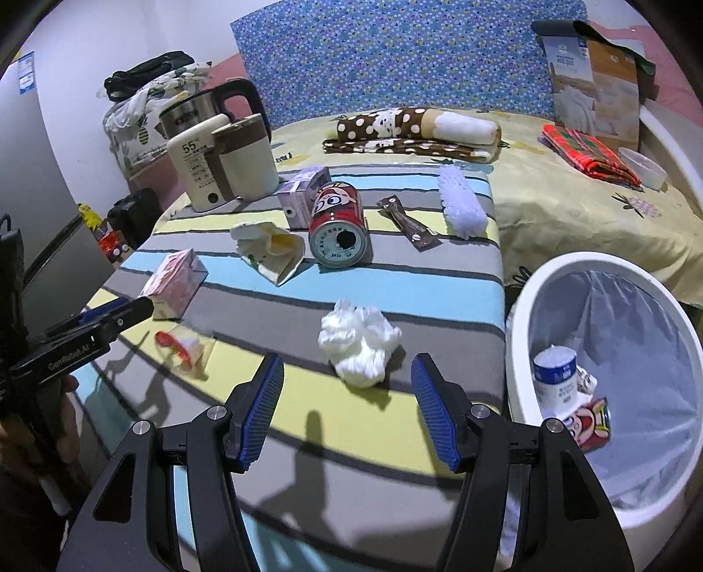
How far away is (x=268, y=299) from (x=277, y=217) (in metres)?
0.157

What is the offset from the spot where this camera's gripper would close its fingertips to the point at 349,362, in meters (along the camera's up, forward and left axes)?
(-0.003, 0.017, -0.002)

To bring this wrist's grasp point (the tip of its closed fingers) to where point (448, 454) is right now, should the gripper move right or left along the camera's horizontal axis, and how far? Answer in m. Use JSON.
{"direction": "right", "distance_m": 0.030}

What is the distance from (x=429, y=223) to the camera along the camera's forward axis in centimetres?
26.4

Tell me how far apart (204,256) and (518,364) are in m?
0.347

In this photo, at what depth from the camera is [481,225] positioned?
0.696 feet

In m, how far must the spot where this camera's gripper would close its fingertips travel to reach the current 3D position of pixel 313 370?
0.049

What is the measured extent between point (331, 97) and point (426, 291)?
56.18 inches

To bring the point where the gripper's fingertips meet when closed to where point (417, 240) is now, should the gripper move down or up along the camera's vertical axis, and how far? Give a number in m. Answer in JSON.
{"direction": "up", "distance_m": 0.084}

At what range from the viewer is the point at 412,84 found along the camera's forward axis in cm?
101.1

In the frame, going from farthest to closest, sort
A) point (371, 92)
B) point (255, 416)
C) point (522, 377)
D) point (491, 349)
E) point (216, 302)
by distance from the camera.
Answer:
point (371, 92) > point (216, 302) > point (491, 349) > point (522, 377) > point (255, 416)

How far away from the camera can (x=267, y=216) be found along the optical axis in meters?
0.351

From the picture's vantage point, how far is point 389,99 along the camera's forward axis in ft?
3.618

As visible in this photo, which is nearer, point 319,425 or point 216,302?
point 319,425

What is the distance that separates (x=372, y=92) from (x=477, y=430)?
148.1cm

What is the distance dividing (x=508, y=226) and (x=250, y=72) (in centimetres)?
159.3

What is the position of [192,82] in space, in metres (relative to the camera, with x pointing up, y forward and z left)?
(0.974, 0.821, 0.701)

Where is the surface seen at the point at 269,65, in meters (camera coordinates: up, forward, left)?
(1.269, 1.080, 0.418)

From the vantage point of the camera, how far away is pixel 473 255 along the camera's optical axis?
216mm

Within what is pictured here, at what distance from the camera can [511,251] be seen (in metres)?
0.458

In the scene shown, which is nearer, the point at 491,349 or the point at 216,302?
the point at 491,349

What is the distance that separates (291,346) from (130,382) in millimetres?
172

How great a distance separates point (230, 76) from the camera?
1.098m

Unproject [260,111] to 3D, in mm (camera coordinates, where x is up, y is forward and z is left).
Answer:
(324, 392, 150)

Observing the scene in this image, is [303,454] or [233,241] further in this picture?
[233,241]

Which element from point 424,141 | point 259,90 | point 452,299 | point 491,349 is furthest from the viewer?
point 259,90

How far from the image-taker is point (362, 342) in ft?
0.476
